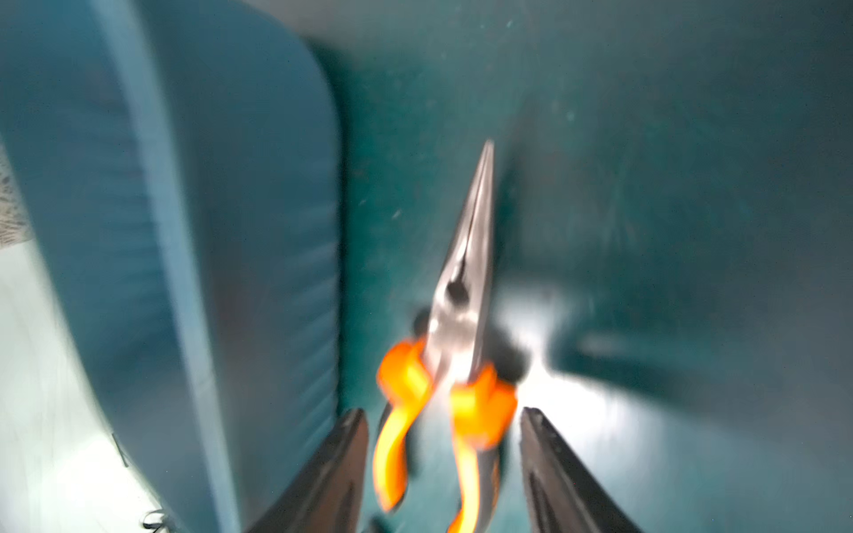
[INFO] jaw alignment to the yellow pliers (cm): left by 0.2, up by 0.9
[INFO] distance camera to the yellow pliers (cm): 10.7
